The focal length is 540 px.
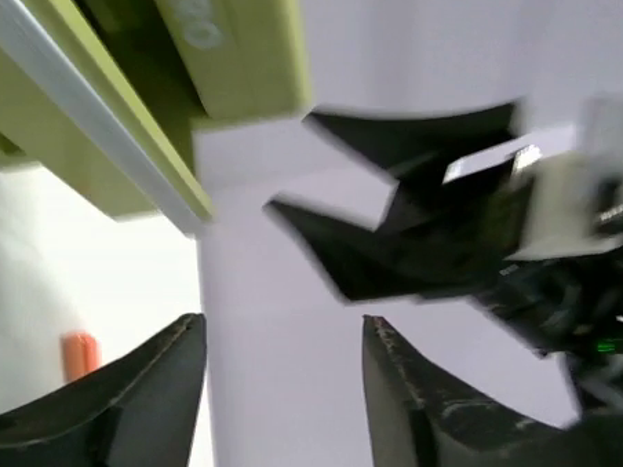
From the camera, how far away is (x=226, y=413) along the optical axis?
797mm

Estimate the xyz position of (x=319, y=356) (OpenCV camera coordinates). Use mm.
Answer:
(12, 189, 826)

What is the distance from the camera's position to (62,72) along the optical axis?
16.1cm

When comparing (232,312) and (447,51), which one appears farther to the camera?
(232,312)

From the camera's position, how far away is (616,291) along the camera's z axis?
337mm

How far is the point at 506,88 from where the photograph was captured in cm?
82.5

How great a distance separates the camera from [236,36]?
27.0 cm

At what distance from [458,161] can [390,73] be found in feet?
1.55

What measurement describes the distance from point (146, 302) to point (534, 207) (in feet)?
1.44

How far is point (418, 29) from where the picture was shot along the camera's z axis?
697 mm

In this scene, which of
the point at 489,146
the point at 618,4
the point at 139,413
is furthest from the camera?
the point at 618,4

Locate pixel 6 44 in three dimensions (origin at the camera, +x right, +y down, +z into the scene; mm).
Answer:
(-81, -50, 143)

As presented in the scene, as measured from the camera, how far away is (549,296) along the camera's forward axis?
1.060 ft

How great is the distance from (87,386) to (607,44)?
2.820ft

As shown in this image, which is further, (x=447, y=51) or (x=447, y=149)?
(x=447, y=51)

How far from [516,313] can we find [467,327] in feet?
1.70

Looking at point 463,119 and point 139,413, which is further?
point 463,119

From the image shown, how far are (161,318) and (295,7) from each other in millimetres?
442

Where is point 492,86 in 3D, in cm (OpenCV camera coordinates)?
(26.8, -21.8, 81.7)

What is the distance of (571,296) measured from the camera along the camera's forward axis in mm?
331

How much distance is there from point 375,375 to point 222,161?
0.81 m

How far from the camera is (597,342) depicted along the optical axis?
0.33 metres

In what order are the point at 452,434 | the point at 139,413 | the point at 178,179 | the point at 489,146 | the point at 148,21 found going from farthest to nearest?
the point at 489,146
the point at 148,21
the point at 178,179
the point at 139,413
the point at 452,434
